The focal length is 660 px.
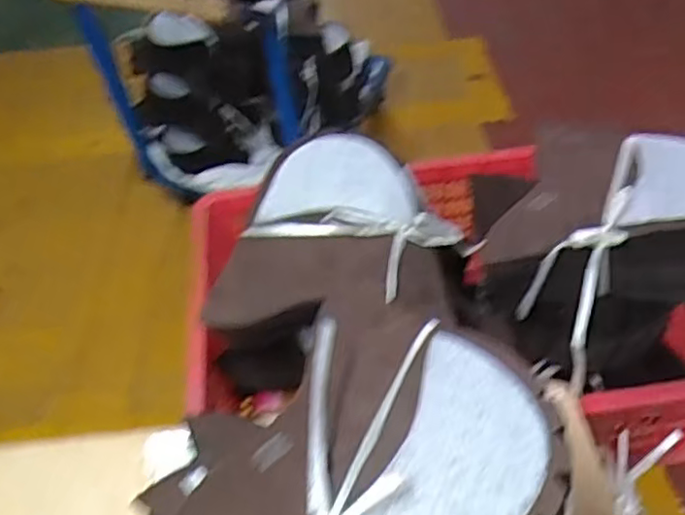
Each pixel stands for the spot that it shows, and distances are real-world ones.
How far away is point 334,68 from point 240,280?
1091mm

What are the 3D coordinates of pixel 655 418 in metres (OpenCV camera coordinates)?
(0.345, 0.177, 0.725)

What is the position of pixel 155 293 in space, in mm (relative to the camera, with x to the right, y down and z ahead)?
(-480, 94, 1688)

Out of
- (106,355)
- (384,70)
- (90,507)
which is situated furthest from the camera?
(384,70)

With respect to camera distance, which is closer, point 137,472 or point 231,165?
point 137,472

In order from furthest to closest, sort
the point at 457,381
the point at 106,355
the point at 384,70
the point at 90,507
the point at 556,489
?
the point at 384,70, the point at 106,355, the point at 90,507, the point at 457,381, the point at 556,489

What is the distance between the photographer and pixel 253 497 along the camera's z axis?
414 millimetres

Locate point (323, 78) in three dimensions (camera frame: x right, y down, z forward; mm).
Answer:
(-46, -437, 1603)

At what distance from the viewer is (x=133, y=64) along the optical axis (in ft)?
5.196

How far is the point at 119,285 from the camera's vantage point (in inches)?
67.03

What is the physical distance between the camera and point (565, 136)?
0.714m

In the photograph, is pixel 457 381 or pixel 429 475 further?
pixel 457 381

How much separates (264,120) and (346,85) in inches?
9.46

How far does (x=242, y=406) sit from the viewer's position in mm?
865

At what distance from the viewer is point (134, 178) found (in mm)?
1815

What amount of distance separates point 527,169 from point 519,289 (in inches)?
13.68

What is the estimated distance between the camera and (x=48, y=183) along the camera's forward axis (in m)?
1.763

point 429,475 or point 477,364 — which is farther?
point 477,364

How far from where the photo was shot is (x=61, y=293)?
1.673 meters

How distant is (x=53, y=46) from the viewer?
180.3cm

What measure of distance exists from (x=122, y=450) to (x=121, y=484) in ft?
0.101

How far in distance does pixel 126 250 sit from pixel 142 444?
1252mm

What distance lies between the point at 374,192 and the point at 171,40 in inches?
41.11
